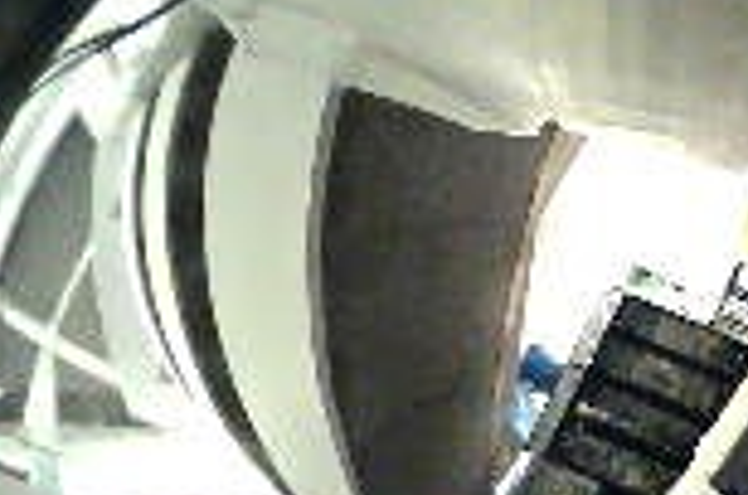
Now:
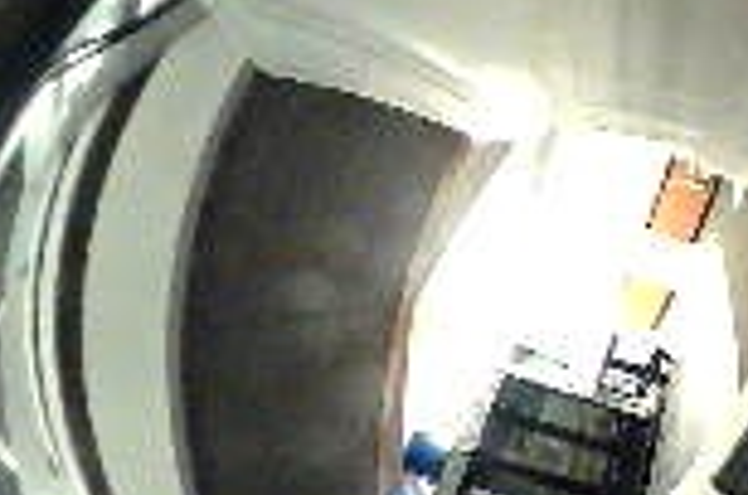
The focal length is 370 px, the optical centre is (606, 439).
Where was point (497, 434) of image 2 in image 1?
[612, 353]
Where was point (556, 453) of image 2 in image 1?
[667, 376]
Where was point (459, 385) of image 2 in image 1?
[576, 306]
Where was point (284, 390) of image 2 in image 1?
[415, 300]
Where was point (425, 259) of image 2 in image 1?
[549, 179]
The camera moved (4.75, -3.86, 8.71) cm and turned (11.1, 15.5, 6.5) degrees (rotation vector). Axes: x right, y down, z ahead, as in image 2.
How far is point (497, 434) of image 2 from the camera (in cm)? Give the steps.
Match in image 1: (612, 353)
Lens distortion: small
Corrected for the turn = (612, 353) rotated by (-11.1, -15.5, -6.5) degrees = (505, 430)
Disparity in x = 505 - 497 = 8 px, too small to triangulate
Depth by eye ~ 349.8 cm
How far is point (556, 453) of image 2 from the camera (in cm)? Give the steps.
Match in image 1: (667, 376)
Lens distortion: small
Corrected for the turn = (667, 376) rotated by (-11.1, -15.5, -6.5) degrees = (563, 448)
Disparity in x = 563 - 556 = 7 px, too small to triangulate
Depth by eye ~ 357.0 cm
